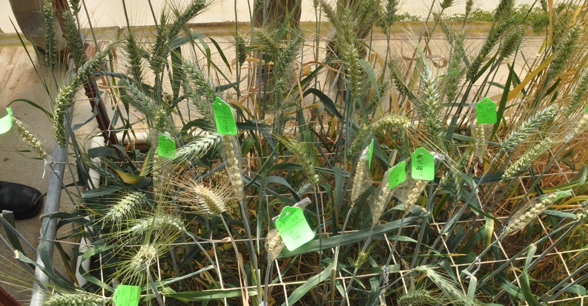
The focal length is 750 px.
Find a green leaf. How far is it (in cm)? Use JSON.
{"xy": [351, 237], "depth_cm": 102.8}
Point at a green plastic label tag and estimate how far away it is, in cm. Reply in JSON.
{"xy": [293, 228], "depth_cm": 85.9}
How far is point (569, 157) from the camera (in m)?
1.36
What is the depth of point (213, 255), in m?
1.16
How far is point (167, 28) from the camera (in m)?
1.04
